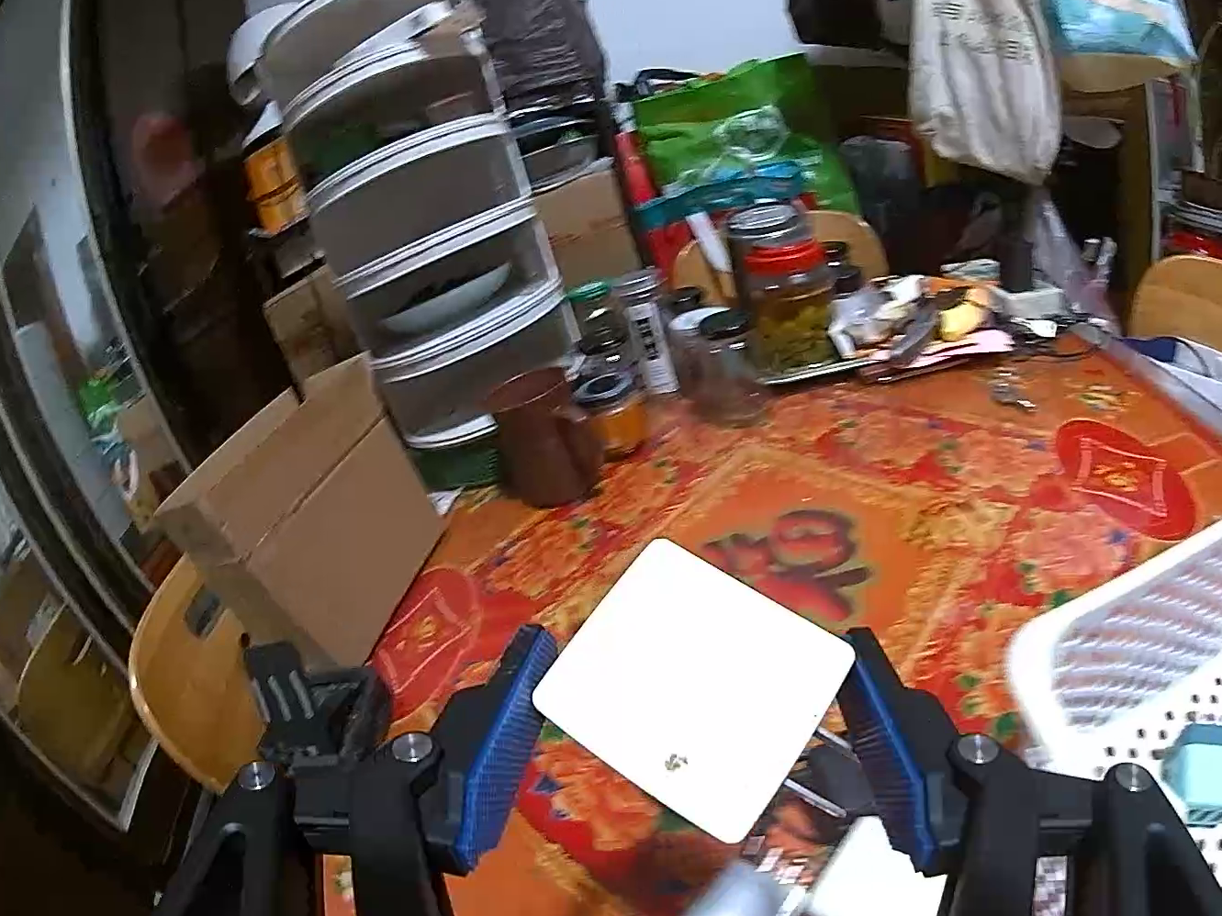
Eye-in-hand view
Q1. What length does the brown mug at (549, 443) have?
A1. Approximately 13.1 cm

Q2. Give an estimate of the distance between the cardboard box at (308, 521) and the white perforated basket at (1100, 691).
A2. Approximately 52.6 cm

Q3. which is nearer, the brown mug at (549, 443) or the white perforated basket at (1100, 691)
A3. The white perforated basket

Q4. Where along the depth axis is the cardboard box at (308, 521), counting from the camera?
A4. Approximately 37.0 cm

